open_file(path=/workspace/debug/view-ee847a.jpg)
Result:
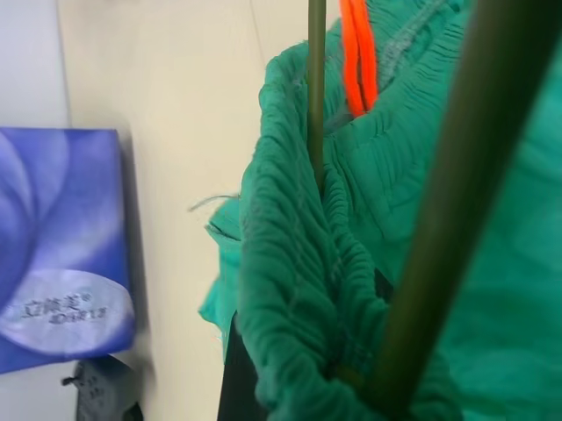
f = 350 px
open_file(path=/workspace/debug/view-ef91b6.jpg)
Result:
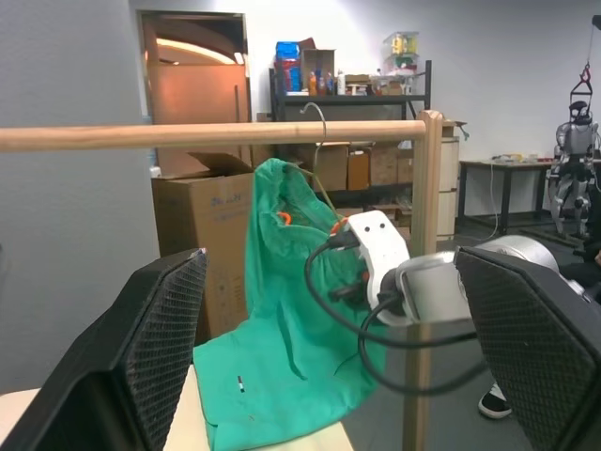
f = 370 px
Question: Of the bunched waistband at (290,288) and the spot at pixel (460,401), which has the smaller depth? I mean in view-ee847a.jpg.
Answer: the bunched waistband at (290,288)

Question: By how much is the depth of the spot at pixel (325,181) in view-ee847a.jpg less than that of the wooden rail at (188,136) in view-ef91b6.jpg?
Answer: 14.4 inches

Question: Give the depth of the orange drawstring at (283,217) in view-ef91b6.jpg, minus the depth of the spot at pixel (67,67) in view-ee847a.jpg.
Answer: -3.7 inches

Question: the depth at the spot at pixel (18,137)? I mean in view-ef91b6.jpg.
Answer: 17.7 inches

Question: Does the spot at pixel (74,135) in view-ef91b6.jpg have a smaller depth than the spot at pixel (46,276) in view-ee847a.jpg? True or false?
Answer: false

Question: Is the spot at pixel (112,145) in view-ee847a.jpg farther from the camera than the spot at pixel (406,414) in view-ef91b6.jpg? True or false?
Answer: false

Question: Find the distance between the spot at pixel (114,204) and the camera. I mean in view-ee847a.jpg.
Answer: 14.4 inches

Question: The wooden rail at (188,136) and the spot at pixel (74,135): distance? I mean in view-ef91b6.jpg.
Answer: 5.8 inches

